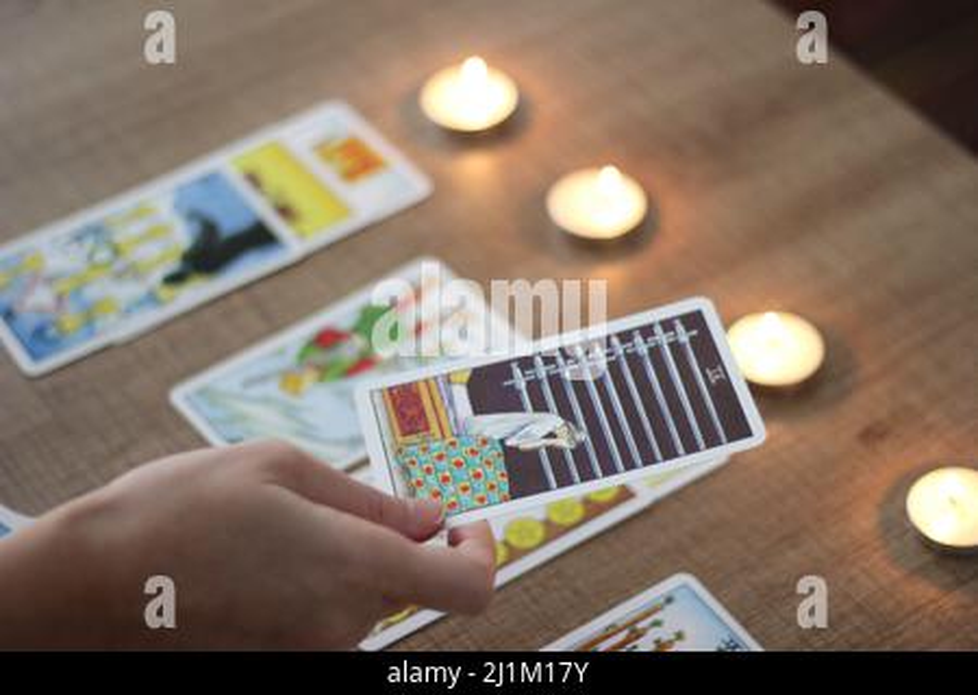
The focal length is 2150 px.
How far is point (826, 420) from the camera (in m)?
0.72
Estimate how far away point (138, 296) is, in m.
0.77
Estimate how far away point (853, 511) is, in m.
0.69
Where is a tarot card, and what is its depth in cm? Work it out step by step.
Pixel: (561, 413)
Endpoints: (370, 452), (740, 378)
Apparent size = √((740 - 370)² + (452 - 378)²) = 377 px
Actual size ≈ 11.7 cm
Depth = focal length · actual size / apparent size = 2150 · 11.7 / 377 = 66.7 cm
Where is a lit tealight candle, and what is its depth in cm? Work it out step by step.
Pixel: (468, 96)
Endpoints: (422, 98), (518, 94)
Apparent size = √((518 - 422)² + (98 - 94)²) = 96 px
Actual size ≈ 3.7 cm
Depth = focal length · actual size / apparent size = 2150 · 3.7 / 96 = 82.9 cm
